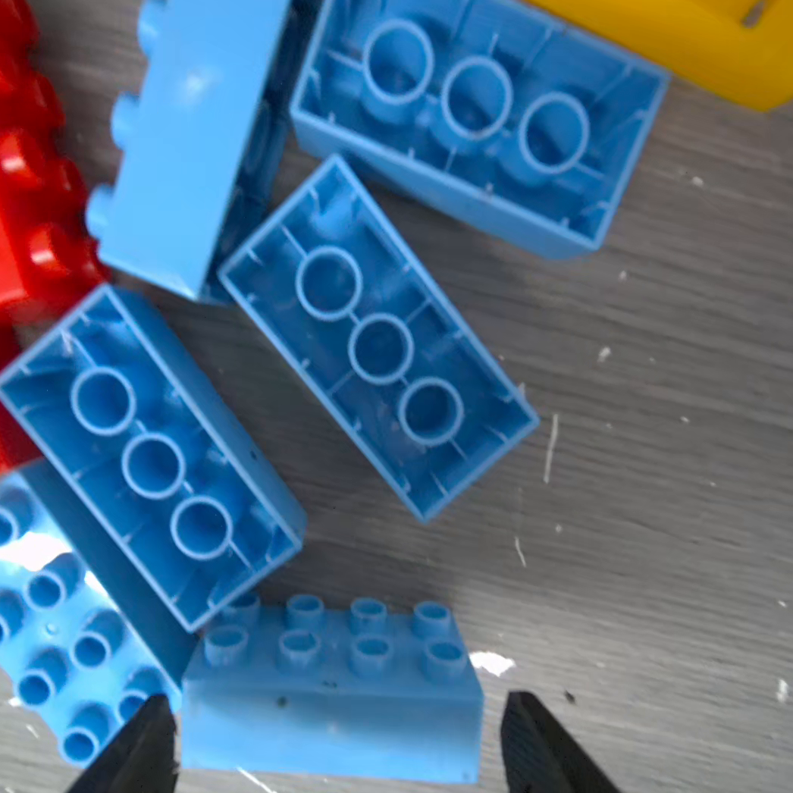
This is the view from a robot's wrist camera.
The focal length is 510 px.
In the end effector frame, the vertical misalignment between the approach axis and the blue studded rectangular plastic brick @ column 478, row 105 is 10 cm up.
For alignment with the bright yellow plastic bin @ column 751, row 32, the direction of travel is right.
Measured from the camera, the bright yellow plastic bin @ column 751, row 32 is 8 cm away.
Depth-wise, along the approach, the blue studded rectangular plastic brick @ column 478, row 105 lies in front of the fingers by 5 cm.
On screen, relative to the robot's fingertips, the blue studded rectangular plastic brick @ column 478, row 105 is higher.
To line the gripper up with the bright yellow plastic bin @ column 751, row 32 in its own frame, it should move 7 cm right and 10 cm up.
